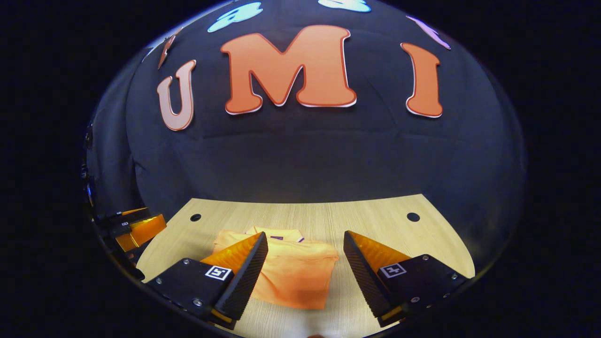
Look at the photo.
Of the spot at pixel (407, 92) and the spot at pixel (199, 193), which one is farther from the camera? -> the spot at pixel (199, 193)
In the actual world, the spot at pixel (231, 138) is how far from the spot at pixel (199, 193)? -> 36.4cm
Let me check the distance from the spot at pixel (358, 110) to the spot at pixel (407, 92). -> 17.2cm
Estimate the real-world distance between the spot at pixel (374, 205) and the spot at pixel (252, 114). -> 50.1cm
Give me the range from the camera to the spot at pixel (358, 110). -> 33.1cm
